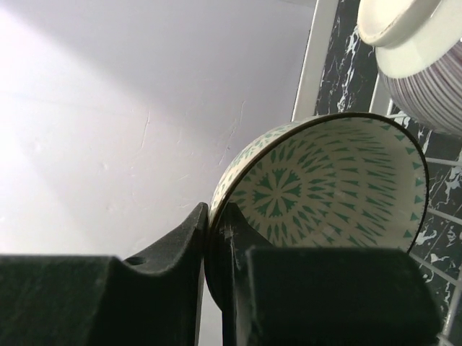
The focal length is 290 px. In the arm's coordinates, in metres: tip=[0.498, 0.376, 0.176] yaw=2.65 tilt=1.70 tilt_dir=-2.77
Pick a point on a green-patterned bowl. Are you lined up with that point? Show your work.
Green-patterned bowl: pixel (339, 180)
Spot straight below the gripper: (414, 246)
Offset right in the picture ~ 0.024 m (measured in the arm's xy plane; from this camera angle, the point appears left of the landing spot)
Offset up in the picture ~ 0.027 m
Picture right, in the arm's axes = (cos(yaw), sin(yaw)) = (cos(2.65), sin(2.65)) = (-0.882, 0.472)
Picture up, in the arm's axes = (-sin(yaw), cos(yaw)) = (-0.472, -0.882)
Move = offset right * picture right + offset up * picture up = 0.024 * (-0.882, 0.472) + 0.027 * (-0.472, -0.882) = (-0.034, -0.012) m
New position = tip + move = (0.498, 0.376) + (-0.034, -0.012) = (0.464, 0.364) m
Length of the move = sqrt((-0.034)**2 + (-0.012)**2) = 0.036 m
Lined up (within 0.02 m)? 0.036 >= 0.02, so no
